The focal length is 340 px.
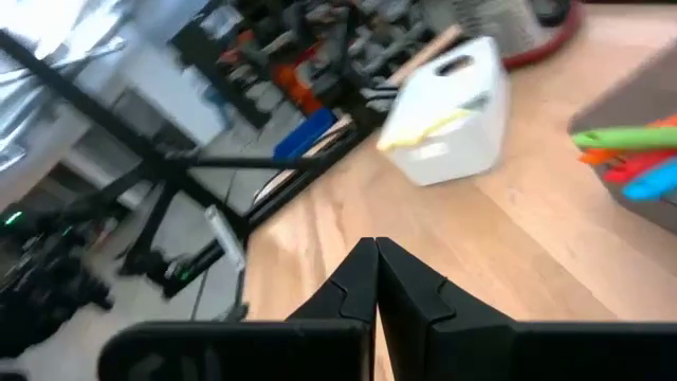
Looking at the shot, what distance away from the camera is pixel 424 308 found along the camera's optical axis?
63 mm

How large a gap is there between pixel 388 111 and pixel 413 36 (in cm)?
175.0

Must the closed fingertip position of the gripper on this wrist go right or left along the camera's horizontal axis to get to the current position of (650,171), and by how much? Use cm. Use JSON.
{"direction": "right", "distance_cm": 16.7}

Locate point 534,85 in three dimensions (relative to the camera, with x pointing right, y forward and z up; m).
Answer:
(0.270, 0.472, 0.150)

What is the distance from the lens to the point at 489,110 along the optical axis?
1.396 ft

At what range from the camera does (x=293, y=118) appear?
3.152m

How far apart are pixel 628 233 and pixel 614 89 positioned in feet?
0.380

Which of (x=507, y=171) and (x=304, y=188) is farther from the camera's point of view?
(x=304, y=188)

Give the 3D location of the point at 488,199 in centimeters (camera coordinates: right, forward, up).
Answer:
(17.1, 39.4, -0.7)

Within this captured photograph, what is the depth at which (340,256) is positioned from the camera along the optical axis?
0.509 m

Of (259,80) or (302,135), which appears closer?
(259,80)

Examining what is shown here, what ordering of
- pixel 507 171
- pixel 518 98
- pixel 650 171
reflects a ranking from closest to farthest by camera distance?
pixel 650 171 < pixel 507 171 < pixel 518 98

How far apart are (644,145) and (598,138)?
0.078ft

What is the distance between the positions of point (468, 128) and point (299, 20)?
27.5cm

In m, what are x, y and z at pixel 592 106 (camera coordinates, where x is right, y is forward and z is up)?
(0.203, 0.272, 0.070)

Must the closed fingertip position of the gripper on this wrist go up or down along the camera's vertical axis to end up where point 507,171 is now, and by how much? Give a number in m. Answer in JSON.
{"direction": "up", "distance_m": 0.044}

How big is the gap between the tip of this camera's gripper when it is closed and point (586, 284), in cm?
25.0

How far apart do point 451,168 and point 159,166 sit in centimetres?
55.0

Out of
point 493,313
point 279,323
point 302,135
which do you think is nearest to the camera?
point 279,323

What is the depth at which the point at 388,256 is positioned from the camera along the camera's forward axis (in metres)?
0.090

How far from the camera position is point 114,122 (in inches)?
24.48

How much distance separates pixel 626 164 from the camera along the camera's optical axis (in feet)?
0.673

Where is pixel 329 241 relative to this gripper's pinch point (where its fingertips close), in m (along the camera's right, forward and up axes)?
(-0.028, 0.445, -0.059)

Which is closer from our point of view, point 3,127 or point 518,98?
point 518,98

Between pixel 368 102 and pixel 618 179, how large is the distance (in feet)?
1.736

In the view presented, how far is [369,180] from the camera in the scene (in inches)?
23.48

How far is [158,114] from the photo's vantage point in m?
4.728
